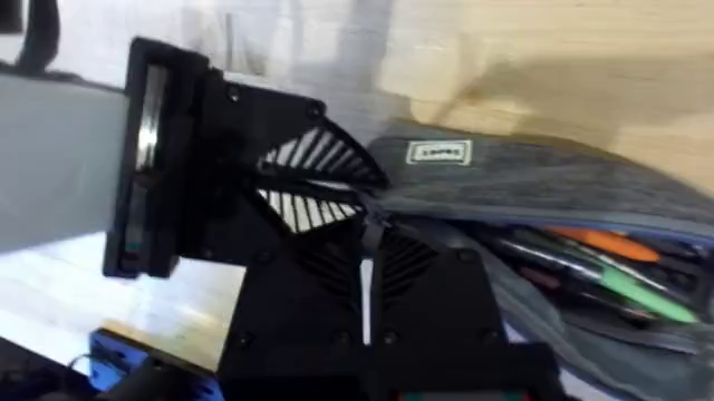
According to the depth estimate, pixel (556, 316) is 8.7 inches from the camera.
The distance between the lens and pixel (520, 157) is 8.7 inches.
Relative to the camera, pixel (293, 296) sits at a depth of 5.0 inches.
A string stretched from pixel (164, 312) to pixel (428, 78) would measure 13.4 inches.
